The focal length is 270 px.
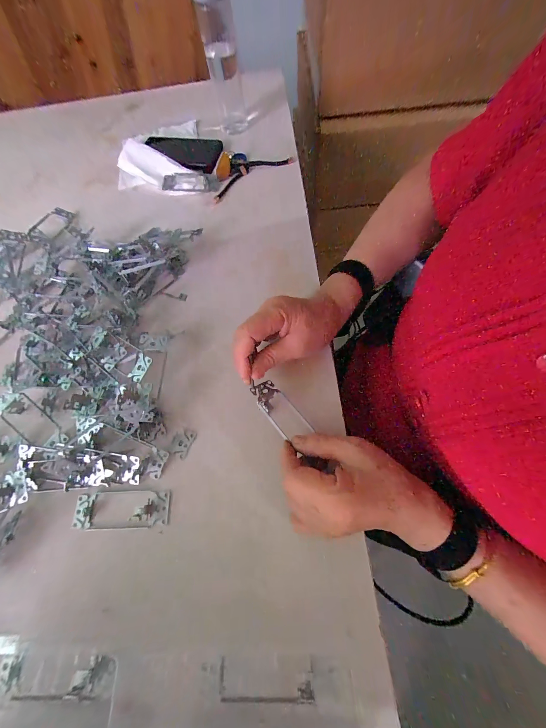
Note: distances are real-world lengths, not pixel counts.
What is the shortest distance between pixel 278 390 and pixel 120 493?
209 mm

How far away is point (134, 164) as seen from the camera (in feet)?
1.558

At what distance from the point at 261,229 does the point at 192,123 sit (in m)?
0.314

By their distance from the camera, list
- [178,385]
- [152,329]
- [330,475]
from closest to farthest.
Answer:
[330,475] < [178,385] < [152,329]

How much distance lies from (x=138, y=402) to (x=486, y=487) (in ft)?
1.143

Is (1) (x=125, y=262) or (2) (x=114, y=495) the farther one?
(1) (x=125, y=262)

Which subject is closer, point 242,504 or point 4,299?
point 242,504

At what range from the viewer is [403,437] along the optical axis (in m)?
0.276

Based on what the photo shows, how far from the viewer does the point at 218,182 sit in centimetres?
48.1

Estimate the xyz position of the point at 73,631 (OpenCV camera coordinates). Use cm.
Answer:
(-17.4, 23.5, 23.2)

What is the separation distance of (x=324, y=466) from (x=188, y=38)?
0.753m

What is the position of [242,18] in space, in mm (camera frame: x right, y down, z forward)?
(-44, -510, 391)

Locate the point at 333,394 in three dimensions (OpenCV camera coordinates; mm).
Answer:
(71, 36, 310)

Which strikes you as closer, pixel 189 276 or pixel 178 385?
pixel 178 385

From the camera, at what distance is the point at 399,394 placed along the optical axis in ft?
0.964

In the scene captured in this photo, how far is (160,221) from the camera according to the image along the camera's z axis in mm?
491

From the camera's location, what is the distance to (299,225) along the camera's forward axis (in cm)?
45.4

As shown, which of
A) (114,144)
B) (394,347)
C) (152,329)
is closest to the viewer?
(394,347)

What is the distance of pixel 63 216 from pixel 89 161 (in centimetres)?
26.7

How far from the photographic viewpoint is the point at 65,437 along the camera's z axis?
0.316 meters

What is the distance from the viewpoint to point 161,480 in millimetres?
297

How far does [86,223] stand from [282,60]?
536mm

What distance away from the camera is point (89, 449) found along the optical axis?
296 mm
